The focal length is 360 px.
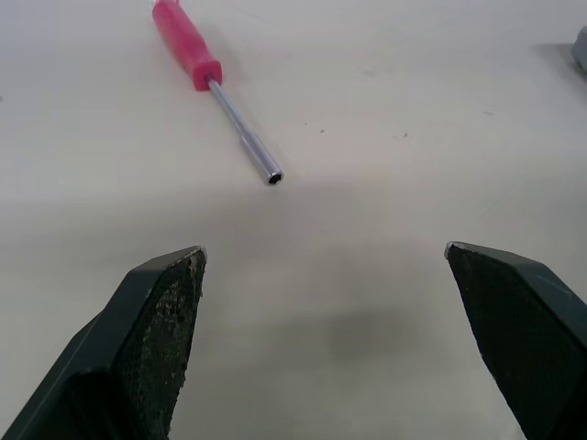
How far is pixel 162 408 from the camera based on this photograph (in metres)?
0.069

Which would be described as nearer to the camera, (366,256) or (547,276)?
(547,276)

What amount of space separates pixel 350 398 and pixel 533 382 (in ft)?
0.170

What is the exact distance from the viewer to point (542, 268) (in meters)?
0.073

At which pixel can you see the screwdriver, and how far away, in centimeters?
[215,84], 19.7 centimeters

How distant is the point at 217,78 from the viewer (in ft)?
0.662

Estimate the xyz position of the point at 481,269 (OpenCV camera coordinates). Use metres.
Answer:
(0.044, 0.011, 0.085)

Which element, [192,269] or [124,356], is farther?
[192,269]

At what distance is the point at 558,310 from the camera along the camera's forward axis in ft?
0.207

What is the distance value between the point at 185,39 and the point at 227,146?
8.0cm

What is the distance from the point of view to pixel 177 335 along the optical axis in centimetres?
7.8

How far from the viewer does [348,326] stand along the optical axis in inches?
4.82

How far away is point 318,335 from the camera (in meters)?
0.121

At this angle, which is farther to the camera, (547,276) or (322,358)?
(322,358)

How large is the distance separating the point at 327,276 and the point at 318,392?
4.2cm

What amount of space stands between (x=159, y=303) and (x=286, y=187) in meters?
0.102

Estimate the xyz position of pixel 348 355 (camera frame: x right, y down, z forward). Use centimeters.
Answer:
(1.7, 4.3, 11.6)

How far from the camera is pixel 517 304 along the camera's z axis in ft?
0.237
